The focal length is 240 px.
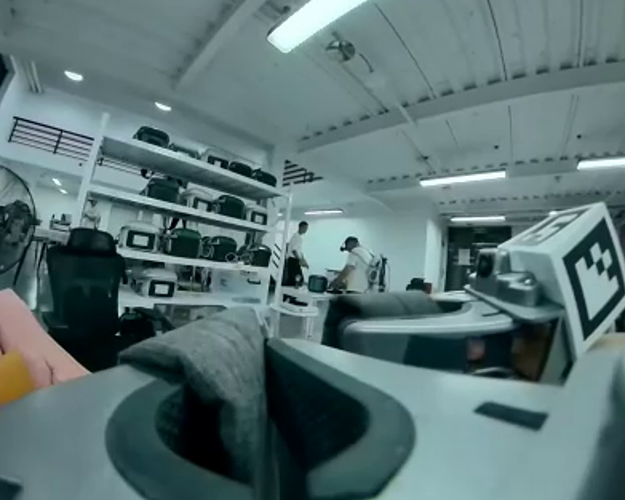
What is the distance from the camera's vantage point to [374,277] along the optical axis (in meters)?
3.021

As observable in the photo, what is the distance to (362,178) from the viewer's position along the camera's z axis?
473.3 cm

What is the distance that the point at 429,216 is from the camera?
5.060m

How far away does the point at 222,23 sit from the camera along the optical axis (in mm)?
1236

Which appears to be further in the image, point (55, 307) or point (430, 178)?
point (430, 178)

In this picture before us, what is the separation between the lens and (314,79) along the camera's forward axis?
81.85 inches

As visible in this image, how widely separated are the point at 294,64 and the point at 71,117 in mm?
7533

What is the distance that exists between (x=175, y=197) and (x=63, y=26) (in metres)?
2.070

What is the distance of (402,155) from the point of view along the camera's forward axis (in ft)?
11.872

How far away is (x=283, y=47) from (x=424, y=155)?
288.5 cm

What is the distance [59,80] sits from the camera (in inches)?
124.23

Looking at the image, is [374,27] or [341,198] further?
[341,198]

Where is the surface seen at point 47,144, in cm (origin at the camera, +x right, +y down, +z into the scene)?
(-751.7, -292.5, 388.4)

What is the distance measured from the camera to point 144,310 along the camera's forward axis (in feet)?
4.111

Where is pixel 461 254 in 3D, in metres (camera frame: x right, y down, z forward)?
(3.807, 0.187, 6.024)

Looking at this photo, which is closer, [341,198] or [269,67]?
[269,67]

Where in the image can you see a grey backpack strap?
[218,379]

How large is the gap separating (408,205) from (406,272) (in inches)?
55.98
